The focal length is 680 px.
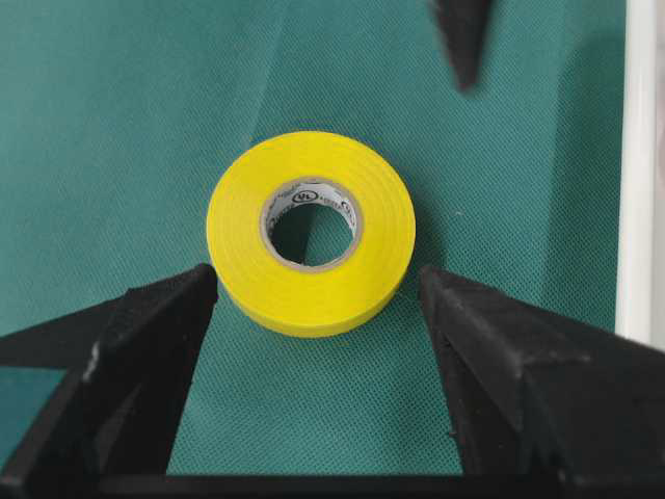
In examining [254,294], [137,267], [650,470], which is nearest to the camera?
[650,470]

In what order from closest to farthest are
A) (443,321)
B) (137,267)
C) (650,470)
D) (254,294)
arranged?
(650,470) → (443,321) → (254,294) → (137,267)

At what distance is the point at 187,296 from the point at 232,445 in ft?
0.39

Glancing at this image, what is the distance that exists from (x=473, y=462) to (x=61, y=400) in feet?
0.23

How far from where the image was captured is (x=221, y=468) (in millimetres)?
231

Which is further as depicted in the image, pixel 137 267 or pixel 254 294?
pixel 137 267

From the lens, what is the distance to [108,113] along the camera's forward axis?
0.908 feet

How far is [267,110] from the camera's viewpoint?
0.912 ft

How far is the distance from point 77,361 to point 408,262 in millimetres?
158

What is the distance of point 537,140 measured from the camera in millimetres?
274

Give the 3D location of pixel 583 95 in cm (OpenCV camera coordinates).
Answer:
(10.7, -6.9, 28.2)

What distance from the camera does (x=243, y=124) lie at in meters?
0.28

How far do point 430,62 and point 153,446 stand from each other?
217mm

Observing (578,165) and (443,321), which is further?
(578,165)

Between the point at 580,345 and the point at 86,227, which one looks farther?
the point at 86,227

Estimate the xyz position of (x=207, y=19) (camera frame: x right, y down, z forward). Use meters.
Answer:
(-0.052, -0.104, 0.293)

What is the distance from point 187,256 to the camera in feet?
0.84

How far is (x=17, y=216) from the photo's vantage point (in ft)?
0.86

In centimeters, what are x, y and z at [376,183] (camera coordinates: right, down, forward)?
(1.8, -2.8, 24.6)

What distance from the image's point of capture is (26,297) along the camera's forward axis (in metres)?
0.25

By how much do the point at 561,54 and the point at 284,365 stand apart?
0.580 ft

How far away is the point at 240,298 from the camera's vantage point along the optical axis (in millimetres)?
230

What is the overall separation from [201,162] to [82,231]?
2.08 inches
